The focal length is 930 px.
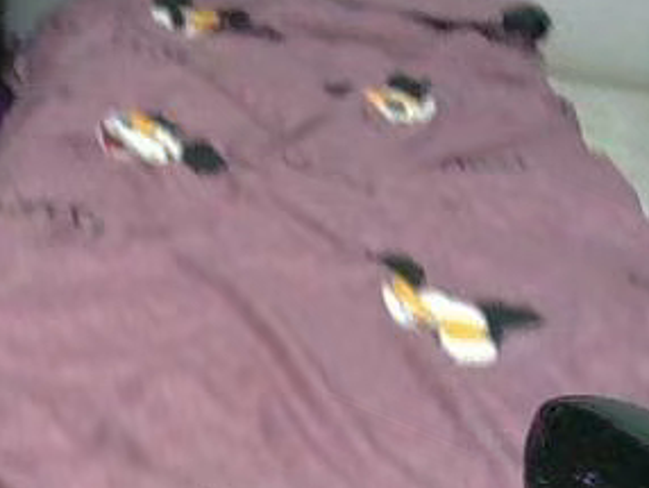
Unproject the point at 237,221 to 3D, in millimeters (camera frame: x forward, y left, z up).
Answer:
(770, 74, 18)

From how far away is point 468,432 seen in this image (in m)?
0.57

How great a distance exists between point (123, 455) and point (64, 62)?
0.65 metres

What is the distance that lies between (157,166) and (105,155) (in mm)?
48

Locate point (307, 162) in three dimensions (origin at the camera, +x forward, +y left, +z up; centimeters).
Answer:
(91.1, 1.9, 7.7)

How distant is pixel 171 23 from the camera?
1.18 metres

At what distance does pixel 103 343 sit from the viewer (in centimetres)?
57.7

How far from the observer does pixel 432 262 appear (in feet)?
2.57

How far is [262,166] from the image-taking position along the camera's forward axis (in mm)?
883

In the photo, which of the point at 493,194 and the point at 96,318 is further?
the point at 493,194

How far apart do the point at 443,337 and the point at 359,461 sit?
0.553 ft

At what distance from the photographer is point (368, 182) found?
2.954ft

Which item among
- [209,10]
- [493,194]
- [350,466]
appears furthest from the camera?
[209,10]

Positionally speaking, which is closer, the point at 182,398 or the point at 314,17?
the point at 182,398

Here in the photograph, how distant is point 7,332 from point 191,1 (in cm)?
76.8

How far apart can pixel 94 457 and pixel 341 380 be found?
17.9 cm

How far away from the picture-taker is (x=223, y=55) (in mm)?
1123

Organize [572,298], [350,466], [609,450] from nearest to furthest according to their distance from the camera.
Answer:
[609,450] → [350,466] → [572,298]

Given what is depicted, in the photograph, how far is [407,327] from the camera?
0.67 m

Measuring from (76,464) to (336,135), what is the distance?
0.58 metres

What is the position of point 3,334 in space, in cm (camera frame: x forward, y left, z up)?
(56.4, 20.3, -5.6)

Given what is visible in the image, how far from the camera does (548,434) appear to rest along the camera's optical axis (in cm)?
10.1

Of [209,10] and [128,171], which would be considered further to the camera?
[209,10]
